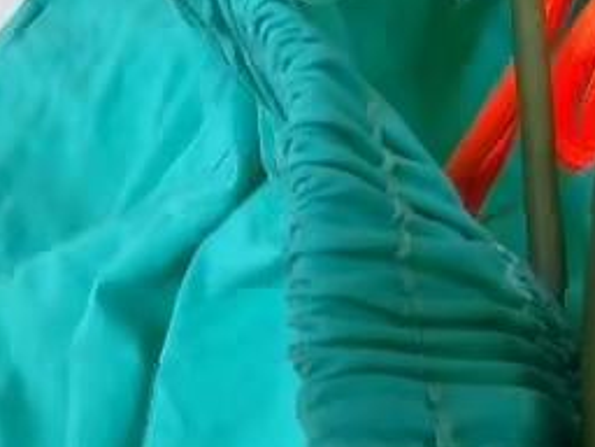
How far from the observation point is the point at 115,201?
300mm

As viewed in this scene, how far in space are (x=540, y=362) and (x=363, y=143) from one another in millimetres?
25

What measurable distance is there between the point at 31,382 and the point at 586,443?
0.721ft

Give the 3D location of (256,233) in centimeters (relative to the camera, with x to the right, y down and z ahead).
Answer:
(-1.0, 0.3, 24.5)

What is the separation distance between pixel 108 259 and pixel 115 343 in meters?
0.03

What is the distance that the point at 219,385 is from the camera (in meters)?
0.23

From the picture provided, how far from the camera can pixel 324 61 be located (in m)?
0.09

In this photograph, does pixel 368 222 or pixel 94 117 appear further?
pixel 94 117

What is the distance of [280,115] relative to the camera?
86 millimetres

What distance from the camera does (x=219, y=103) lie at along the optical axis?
11.79 inches

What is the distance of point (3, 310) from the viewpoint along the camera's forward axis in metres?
0.28

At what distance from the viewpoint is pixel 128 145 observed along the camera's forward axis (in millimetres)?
311

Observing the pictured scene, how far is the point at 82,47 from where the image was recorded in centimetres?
34.0

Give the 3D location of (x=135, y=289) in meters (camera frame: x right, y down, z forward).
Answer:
(-0.043, 0.019, 0.262)

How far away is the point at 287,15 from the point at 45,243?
222 millimetres

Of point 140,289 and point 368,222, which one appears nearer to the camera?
point 368,222
